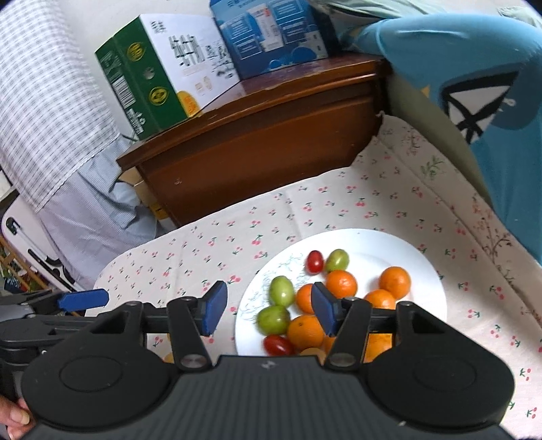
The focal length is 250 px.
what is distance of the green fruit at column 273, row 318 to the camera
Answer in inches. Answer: 8.6 inches
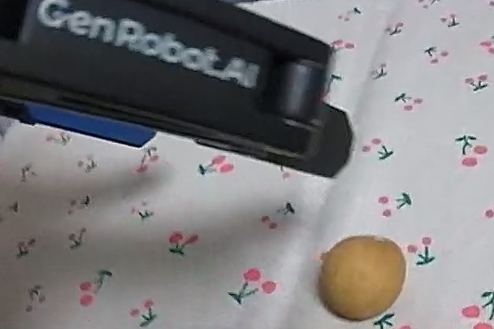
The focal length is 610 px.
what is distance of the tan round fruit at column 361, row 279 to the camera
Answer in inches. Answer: 7.2 inches
